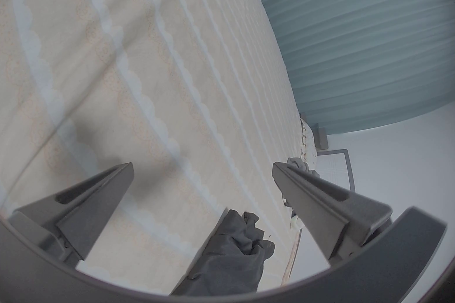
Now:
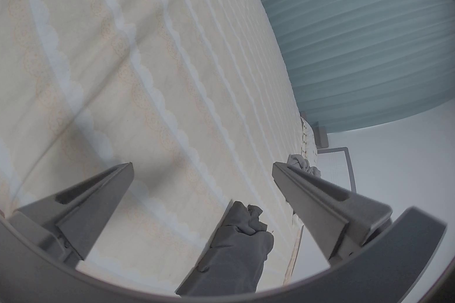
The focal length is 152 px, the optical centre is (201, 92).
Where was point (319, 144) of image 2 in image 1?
[319, 146]
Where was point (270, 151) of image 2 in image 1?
[268, 155]
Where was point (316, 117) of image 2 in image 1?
[316, 119]
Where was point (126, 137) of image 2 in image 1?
[111, 148]
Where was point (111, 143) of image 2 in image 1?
[95, 155]
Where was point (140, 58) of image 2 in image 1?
[127, 63]
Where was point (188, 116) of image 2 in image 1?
[180, 124]
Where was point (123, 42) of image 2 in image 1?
[109, 46]
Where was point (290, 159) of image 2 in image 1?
[289, 162]
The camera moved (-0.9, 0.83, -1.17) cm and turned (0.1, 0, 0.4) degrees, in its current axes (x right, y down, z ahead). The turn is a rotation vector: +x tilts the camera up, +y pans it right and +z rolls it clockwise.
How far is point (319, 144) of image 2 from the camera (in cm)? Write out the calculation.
Same point in image 1: (319, 146)
Lens distortion: too large to triangulate
Depth ≈ 134.3 cm
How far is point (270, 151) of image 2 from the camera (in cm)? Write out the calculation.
Same point in image 1: (268, 155)
Lens distortion: too large to triangulate
Depth ≈ 42.7 cm
